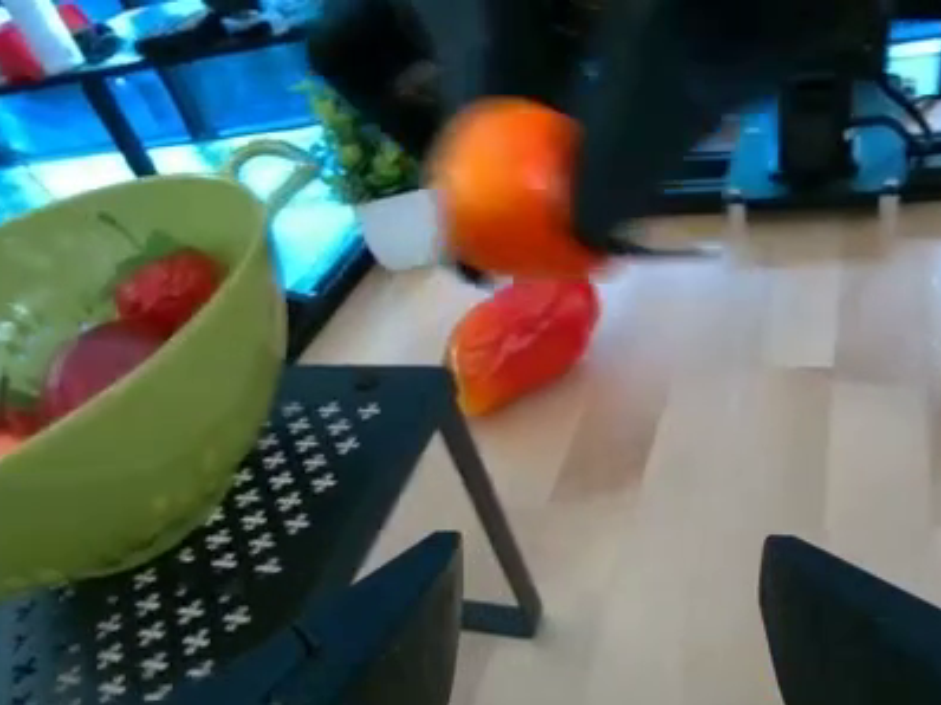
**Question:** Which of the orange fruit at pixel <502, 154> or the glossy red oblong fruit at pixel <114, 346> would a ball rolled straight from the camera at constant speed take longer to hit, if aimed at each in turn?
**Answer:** the glossy red oblong fruit

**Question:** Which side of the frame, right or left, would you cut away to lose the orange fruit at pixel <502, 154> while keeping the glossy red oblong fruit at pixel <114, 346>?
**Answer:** right

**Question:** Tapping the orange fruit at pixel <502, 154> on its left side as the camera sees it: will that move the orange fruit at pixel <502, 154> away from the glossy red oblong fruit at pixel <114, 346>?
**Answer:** yes

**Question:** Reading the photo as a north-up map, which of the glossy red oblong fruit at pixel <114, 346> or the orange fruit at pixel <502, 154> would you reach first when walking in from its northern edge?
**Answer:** the orange fruit

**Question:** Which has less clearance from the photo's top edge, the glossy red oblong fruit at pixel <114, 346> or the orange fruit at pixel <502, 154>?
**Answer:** the orange fruit

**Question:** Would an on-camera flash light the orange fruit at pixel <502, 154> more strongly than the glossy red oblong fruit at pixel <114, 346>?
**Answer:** yes

